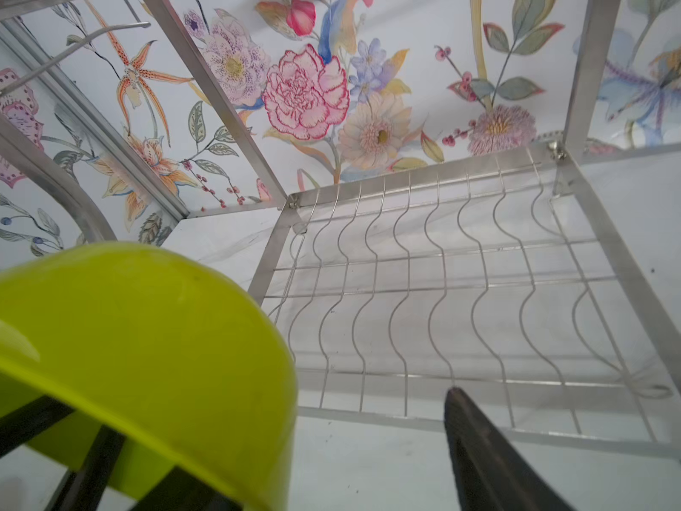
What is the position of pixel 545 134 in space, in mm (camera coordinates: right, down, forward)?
(300, -167, 403)

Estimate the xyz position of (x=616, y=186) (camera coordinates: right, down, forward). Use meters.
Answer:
(0.329, -0.077, 0.328)

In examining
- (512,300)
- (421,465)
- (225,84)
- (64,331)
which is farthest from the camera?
(225,84)

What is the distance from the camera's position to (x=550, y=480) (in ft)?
0.69

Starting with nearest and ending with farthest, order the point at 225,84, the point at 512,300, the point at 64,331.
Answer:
the point at 64,331
the point at 512,300
the point at 225,84

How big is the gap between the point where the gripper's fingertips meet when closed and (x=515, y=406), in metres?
0.22

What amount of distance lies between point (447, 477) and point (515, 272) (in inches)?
7.76

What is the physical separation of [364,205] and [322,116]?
17.4cm

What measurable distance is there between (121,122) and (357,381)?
0.66 m

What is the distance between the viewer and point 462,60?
14.41 inches

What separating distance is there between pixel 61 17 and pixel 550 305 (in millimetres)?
789

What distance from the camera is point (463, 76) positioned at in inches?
14.89

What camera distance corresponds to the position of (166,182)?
2.254ft

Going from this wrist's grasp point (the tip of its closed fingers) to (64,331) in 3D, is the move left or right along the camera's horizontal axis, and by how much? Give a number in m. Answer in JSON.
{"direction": "left", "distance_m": 0.059}

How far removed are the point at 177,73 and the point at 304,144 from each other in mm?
236

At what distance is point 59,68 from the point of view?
52.0 centimetres

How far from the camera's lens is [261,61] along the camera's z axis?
43.2cm

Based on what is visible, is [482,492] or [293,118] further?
[293,118]

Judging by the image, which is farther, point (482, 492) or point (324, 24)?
point (324, 24)

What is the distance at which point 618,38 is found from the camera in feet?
1.03

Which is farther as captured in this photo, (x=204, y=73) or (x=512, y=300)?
(x=204, y=73)

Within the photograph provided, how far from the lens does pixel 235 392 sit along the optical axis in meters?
0.07

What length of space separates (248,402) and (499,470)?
2.38 inches

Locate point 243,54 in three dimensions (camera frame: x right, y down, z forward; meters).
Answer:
(-0.149, -0.291, 0.432)

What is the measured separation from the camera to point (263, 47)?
416 mm

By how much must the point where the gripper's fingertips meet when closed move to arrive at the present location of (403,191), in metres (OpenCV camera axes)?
(0.087, -0.131, 0.300)

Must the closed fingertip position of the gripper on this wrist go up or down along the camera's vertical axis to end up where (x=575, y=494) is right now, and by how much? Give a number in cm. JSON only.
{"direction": "down", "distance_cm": 10.9}
